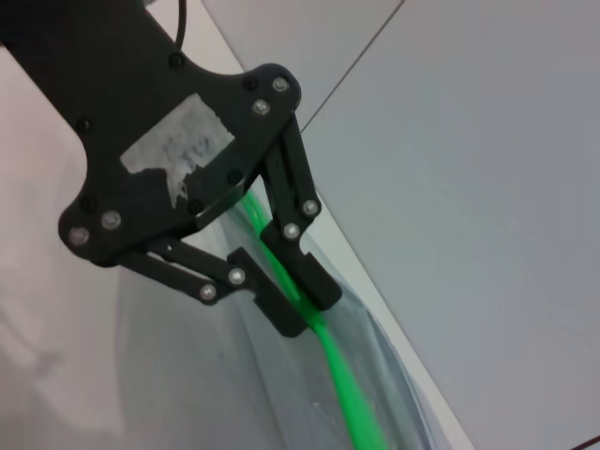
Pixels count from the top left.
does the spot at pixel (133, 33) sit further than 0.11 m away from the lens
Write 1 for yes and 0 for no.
1
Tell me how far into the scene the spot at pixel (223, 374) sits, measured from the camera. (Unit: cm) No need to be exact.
About 39 cm from the camera.
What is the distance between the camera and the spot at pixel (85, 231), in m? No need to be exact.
0.17 m.
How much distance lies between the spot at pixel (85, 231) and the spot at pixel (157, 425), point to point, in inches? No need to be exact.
approx 8 in
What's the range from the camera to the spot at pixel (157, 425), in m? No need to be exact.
About 0.34 m.
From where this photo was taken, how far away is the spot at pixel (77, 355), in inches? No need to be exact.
Maybe 13 in.
